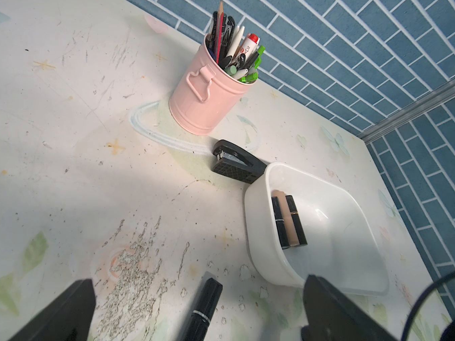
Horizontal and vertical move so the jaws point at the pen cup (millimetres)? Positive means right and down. [12, -16]
